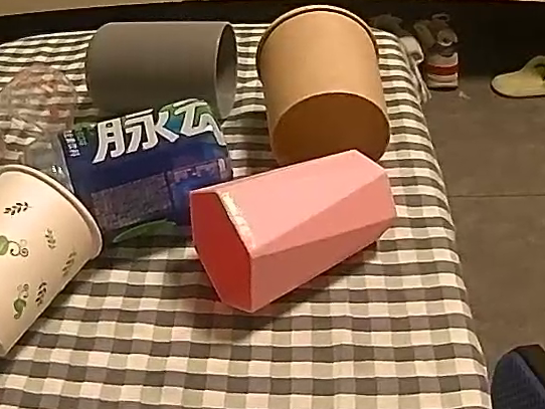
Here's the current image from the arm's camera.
[request] If they were matching objects, which would take up fewer pixels in this wrist-camera shot, the pink hexagonal cup at 288,226 or the grey cup at 162,65?
[reply] The grey cup
[request] Using clock directions with 12 straight ahead, is the blue-labelled bottle at 147,159 nearer 9 o'clock or 3 o'clock for someone in front of the camera facing it?
[reply] 3 o'clock
[request] Would it be wrong to say the blue-labelled bottle at 147,159 is in the right half of the picture?
[reply] Yes
[request] Would nudging the camera rightward bring the grey cup at 162,65 closer to the middle of the view?
[reply] No
[request] To slide the grey cup at 162,65 away from the centre of the photo, which side of it should I push, left or right?
[reply] Right
